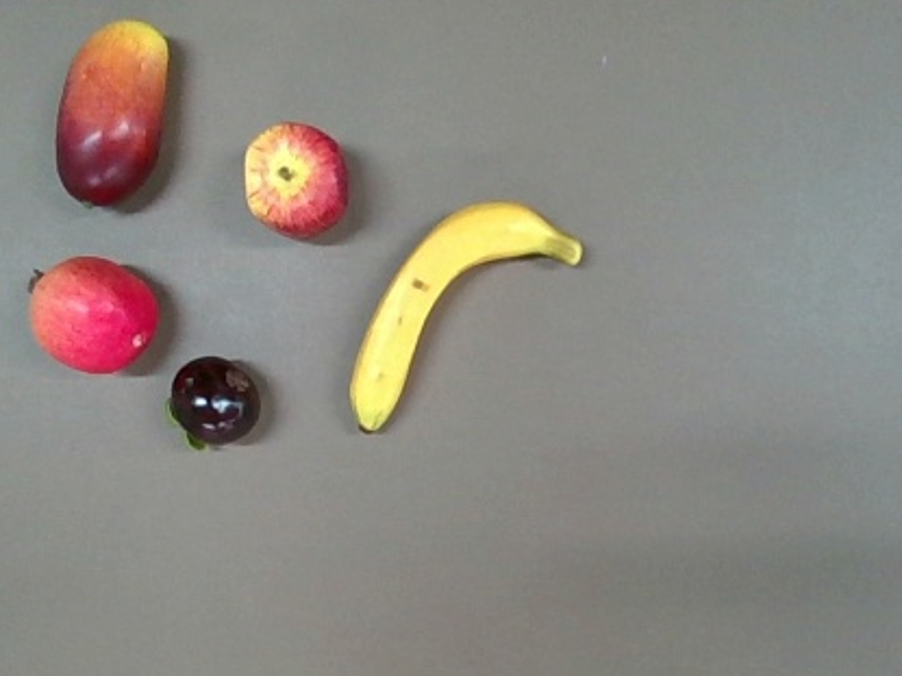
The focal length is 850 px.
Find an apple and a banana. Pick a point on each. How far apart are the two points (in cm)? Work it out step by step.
Apple: at (296, 177), depth ≈ 52.5 cm
Banana: at (420, 285), depth ≈ 55.5 cm
Gap across the image ≈ 9.9 cm
Depth gap = 55.5 - 52.5 = 3.0 cm
Total distance = sqrt(gap across the image^2 + depth gap^2) = sqrt(9.9^2 + 3.0^2) = 10.3 cm
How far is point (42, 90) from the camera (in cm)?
58.6
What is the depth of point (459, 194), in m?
0.584
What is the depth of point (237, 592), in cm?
63.0
